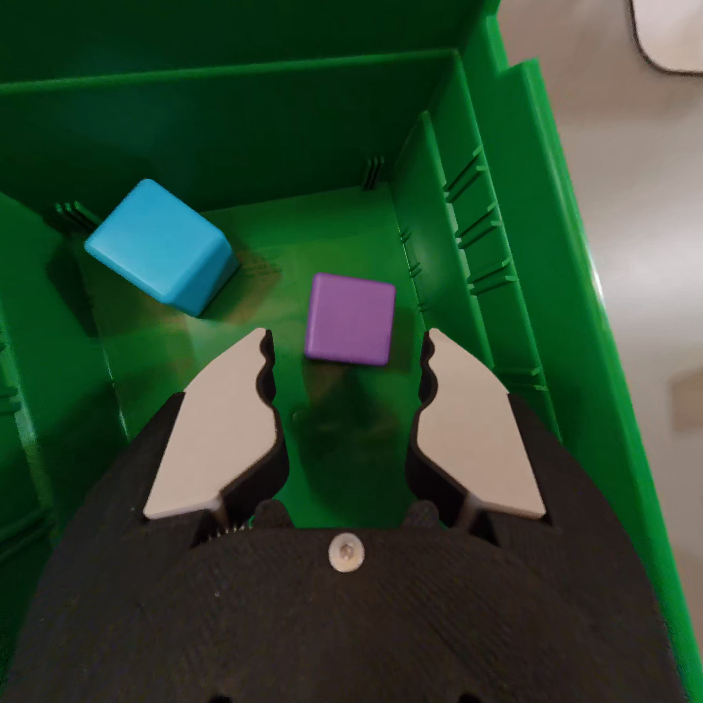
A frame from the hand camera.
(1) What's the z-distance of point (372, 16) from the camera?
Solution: Maybe 10.0 centimetres.
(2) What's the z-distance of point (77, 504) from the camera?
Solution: Maybe 12.2 centimetres.
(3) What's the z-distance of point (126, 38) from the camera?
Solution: Maybe 8.9 centimetres.
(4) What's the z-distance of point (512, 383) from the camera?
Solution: Maybe 13.6 centimetres.
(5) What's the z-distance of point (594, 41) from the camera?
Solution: Maybe 22.7 centimetres.
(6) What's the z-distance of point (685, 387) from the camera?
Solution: Maybe 22.9 centimetres.
